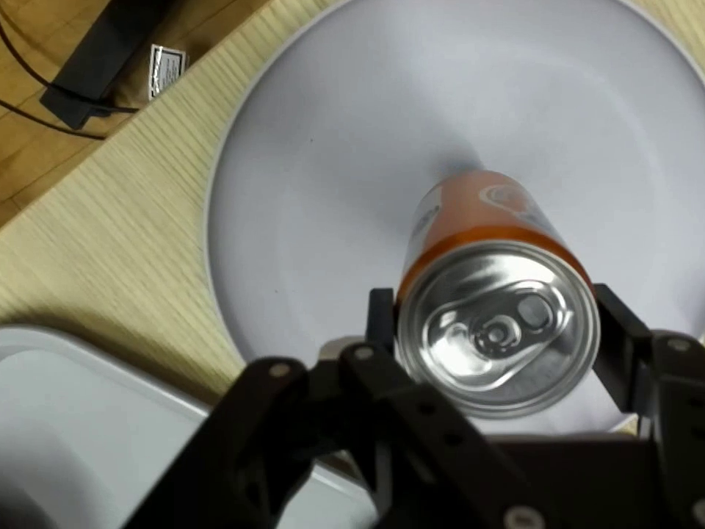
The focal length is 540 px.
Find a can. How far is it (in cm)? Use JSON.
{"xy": [498, 333], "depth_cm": 14.7}
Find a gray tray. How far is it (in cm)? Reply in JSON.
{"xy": [53, 430], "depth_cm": 30.9}
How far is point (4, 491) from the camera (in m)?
0.322
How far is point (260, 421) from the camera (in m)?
0.099
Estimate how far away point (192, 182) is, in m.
0.270
